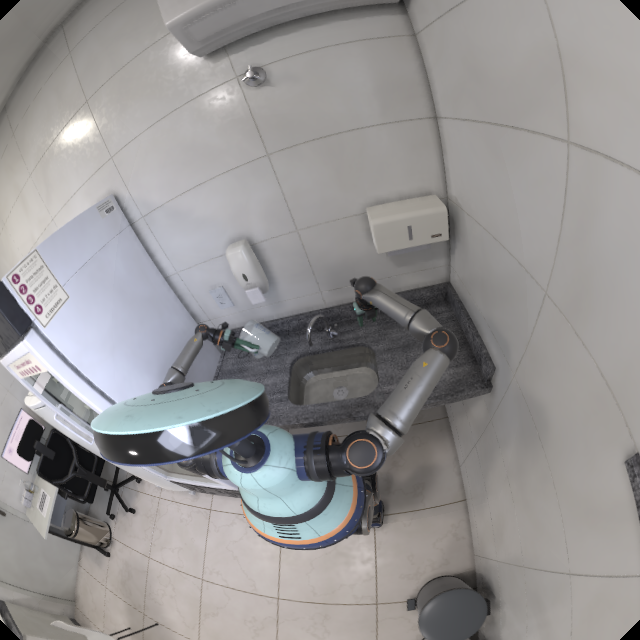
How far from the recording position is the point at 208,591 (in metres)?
1.006

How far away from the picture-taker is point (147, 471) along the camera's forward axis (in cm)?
128.9

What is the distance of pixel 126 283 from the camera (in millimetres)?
852

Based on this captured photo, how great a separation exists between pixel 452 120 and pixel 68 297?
1312mm

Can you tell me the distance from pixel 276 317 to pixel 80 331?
2.866 feet

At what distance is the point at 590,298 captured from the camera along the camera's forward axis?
0.272 meters

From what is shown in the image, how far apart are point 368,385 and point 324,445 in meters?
0.684

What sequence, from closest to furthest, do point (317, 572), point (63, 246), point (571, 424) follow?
point (571, 424) < point (63, 246) < point (317, 572)

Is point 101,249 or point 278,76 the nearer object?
point 278,76

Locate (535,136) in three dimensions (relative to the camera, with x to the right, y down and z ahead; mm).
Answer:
(387, -329, 277)

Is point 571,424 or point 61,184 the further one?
point 61,184

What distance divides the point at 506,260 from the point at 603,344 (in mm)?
364

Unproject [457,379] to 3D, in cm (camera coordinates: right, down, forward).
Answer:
(50.0, 21.6, 85.7)

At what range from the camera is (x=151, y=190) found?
0.811 m

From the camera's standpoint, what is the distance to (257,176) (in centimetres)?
81.4

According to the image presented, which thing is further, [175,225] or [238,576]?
[238,576]

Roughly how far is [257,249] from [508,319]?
0.924 meters

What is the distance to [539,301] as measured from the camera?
0.440 metres

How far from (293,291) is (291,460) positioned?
2.600 feet

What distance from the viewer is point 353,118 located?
673mm

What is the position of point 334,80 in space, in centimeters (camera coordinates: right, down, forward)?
(4.5, -74.5, 58.3)

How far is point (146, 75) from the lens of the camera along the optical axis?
0.490 metres

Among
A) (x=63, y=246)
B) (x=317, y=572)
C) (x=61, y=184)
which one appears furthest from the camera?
(x=317, y=572)
